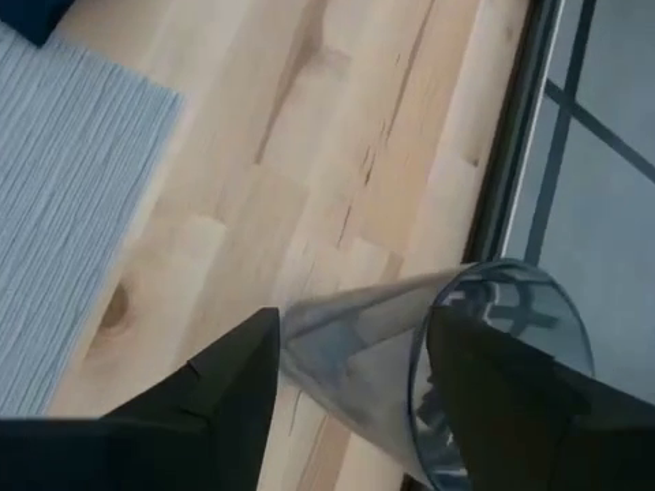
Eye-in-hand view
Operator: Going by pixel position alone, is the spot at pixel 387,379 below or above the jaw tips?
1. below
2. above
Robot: 1.
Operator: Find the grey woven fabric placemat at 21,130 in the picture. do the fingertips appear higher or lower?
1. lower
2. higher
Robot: 1.
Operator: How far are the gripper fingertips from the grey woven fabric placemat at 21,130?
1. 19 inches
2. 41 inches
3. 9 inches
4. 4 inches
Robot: 3.
